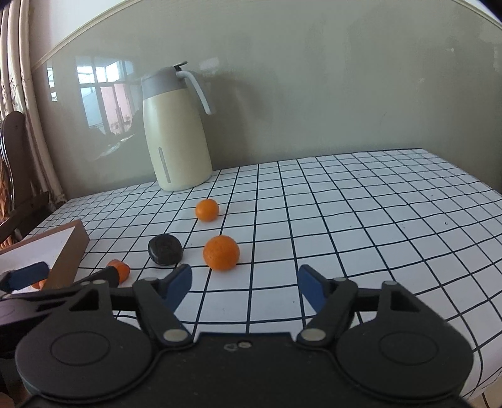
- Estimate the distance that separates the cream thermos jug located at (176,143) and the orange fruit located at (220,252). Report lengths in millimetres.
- 308 mm
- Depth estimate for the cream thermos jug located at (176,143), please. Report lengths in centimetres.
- 45.7 cm
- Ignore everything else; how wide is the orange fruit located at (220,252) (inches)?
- 1.5 in
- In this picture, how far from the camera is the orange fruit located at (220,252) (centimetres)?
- 23.9 cm
